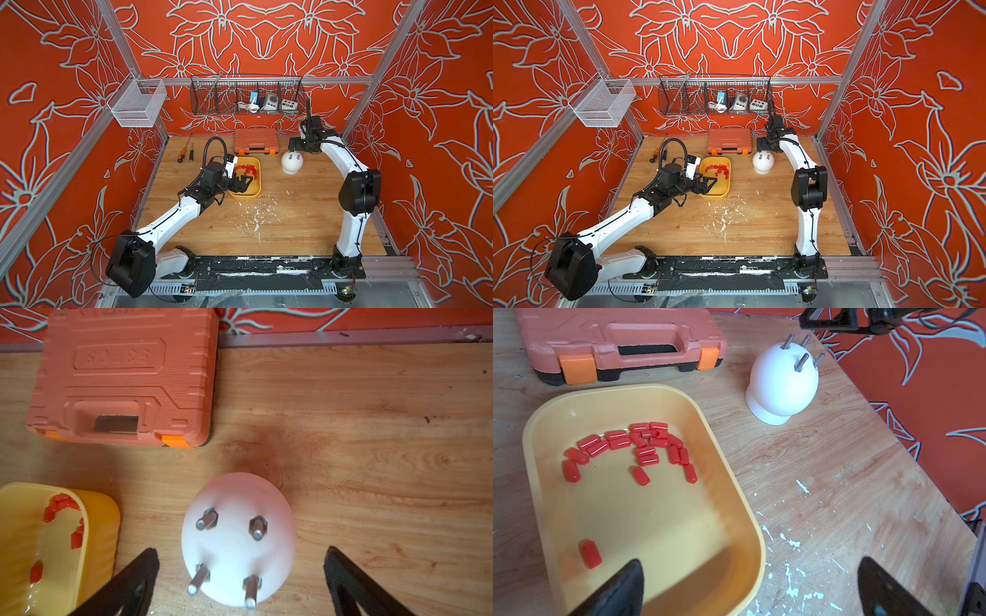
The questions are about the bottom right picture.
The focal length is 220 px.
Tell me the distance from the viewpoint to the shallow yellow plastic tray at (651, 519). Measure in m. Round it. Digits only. 0.27
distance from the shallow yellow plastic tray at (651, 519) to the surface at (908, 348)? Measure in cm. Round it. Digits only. 72
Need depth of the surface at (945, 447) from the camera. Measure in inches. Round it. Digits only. 22
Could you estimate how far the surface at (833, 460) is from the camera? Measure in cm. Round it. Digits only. 44
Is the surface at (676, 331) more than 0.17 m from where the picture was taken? Yes
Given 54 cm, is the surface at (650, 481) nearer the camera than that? Yes
